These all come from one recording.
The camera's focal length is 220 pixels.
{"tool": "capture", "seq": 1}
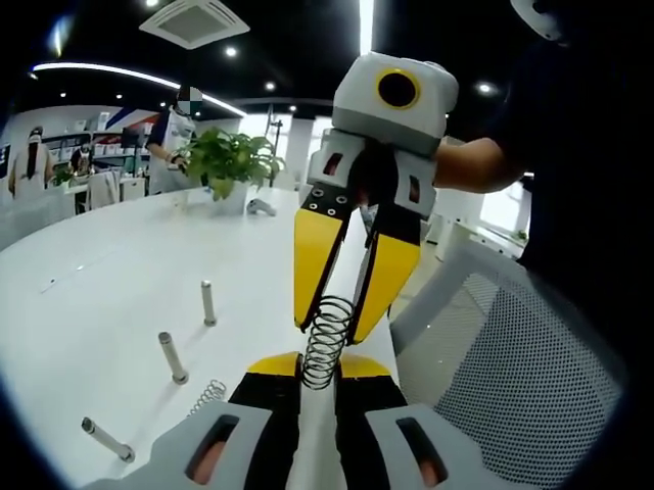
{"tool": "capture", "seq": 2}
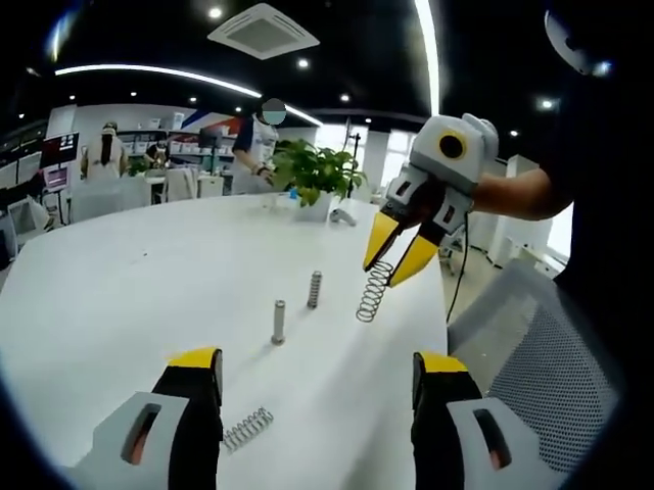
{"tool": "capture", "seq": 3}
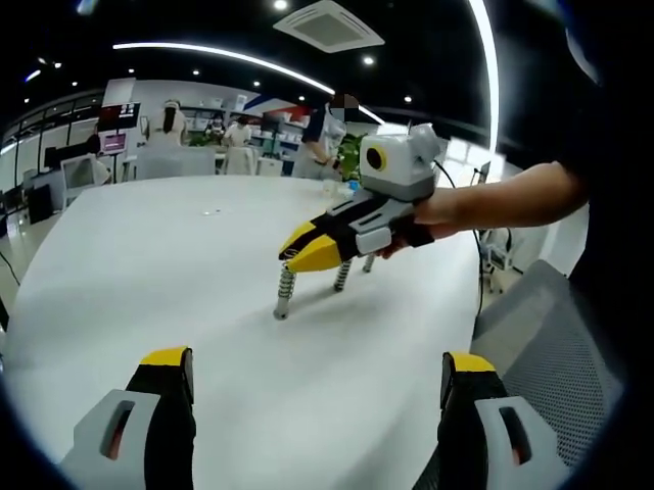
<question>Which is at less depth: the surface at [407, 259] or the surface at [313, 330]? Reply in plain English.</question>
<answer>The surface at [313, 330].</answer>
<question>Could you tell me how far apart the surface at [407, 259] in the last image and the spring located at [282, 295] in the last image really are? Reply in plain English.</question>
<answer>Close to 355mm.</answer>
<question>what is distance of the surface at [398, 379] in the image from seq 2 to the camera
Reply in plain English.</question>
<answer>It's roughly 206mm from the lens.</answer>
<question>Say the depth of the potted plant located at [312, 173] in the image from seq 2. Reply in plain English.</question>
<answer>I'd estimate 804mm.</answer>
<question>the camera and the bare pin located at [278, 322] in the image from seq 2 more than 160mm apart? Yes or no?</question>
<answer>Yes</answer>
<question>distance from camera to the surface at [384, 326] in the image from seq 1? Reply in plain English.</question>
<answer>The camera is 288mm from the surface at [384, 326] in the image from seq 1.</answer>
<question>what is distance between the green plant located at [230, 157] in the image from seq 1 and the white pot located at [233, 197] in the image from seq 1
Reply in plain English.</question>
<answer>~147mm</answer>
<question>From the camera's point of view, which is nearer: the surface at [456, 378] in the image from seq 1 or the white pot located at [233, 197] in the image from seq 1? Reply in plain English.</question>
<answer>Closer: the surface at [456, 378] in the image from seq 1</answer>
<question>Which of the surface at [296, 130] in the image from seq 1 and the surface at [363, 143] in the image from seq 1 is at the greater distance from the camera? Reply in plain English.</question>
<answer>The surface at [296, 130] in the image from seq 1 is deeper.</answer>
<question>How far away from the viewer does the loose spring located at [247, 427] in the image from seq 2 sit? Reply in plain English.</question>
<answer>130mm, roughly.</answer>
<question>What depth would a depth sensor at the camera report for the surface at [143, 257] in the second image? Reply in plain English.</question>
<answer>352mm, roughly.</answer>
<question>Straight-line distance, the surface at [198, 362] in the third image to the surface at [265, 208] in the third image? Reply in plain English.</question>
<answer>About 516mm.</answer>
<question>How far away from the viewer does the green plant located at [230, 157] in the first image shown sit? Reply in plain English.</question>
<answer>654mm, roughly.</answer>
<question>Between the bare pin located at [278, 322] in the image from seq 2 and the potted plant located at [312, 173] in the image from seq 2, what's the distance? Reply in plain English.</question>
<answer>approx 690mm</answer>
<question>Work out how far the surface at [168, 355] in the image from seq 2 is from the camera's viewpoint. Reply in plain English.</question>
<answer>174mm or so.</answer>
